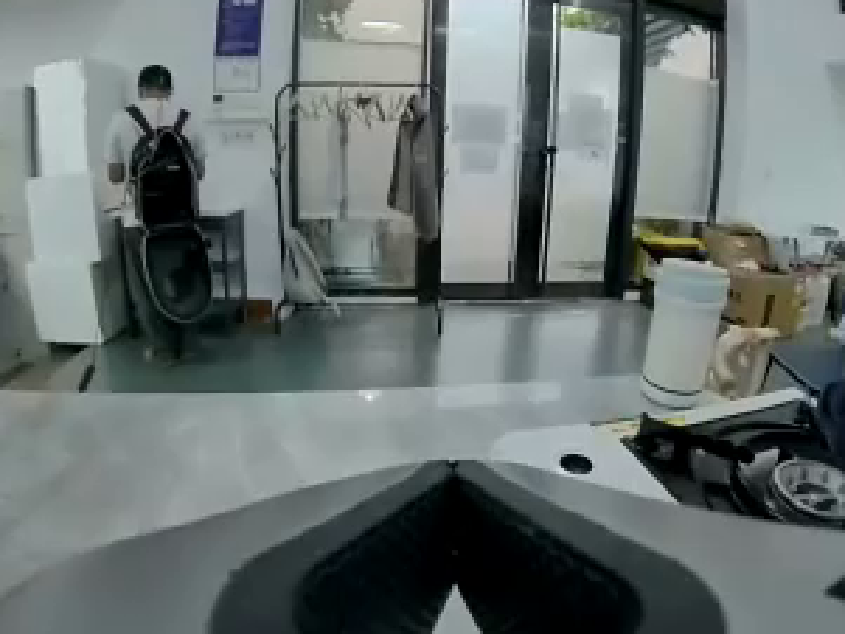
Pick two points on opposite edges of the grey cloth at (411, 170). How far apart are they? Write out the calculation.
Real span ≈ 76.6 cm
Endpoints: (407, 105), (415, 231)
Span in pixels = √((415 - 407)² + (231 - 105)²) = 126 px
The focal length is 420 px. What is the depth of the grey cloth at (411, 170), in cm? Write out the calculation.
Distance from the camera = focal length × real span / span in pixels = 420 × 76.6 / 126 = 255.3 cm
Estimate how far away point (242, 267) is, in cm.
250.2
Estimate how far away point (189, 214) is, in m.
1.840
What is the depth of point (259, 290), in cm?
259.8
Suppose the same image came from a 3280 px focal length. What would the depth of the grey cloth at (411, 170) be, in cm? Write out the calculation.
Distance from the camera = focal length × real span / span in pixels = 3280 × 76.6 / 126 = 1994.0 cm
